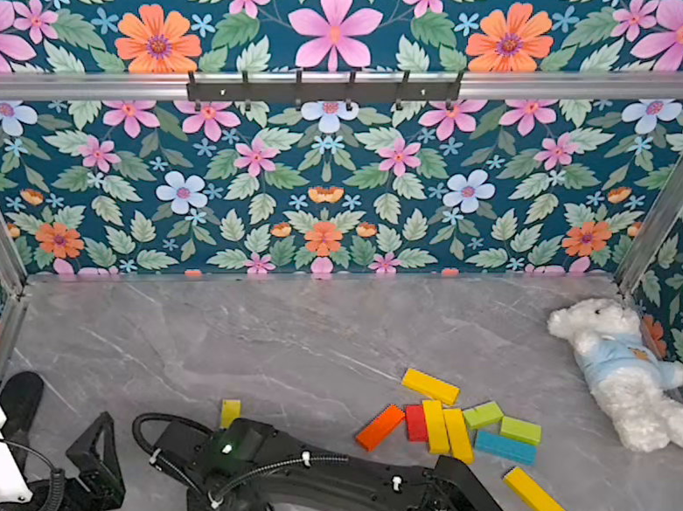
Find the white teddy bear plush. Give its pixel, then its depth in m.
(623, 367), 0.985 m
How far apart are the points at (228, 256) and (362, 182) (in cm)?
29.3
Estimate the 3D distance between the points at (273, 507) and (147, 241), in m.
0.695
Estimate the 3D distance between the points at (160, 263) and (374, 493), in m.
0.785
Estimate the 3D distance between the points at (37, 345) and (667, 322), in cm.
112.9
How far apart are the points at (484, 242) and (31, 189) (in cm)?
82.2
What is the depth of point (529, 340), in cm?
113.2
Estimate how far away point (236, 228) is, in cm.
118.2
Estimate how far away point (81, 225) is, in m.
1.168
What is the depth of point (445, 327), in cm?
115.3
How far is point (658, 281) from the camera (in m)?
1.183
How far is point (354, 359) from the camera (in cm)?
110.6
